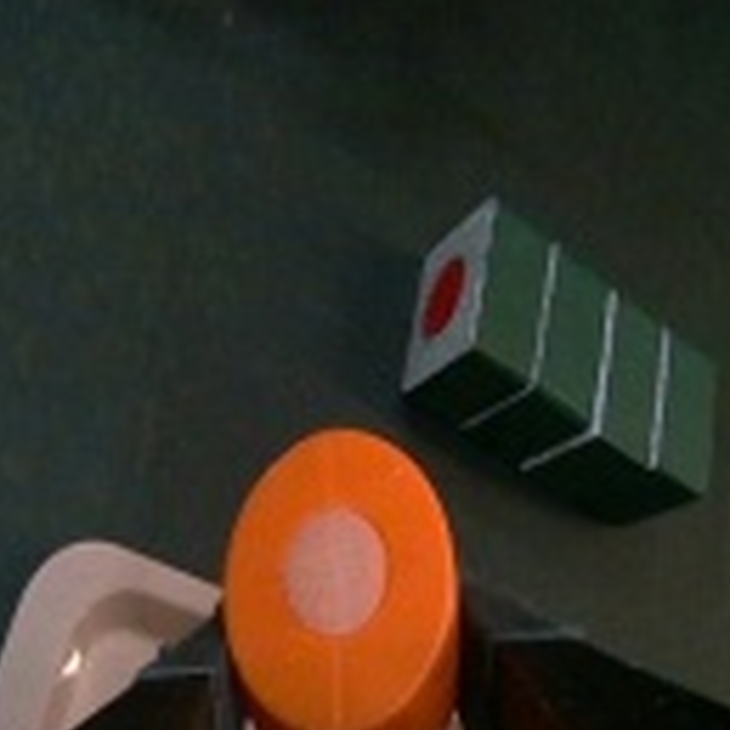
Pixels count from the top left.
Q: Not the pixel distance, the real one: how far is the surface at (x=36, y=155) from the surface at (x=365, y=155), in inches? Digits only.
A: 4.1
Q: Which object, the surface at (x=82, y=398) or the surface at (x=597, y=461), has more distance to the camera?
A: surface at (x=597, y=461)
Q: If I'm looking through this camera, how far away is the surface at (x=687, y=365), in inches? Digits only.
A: 11.2
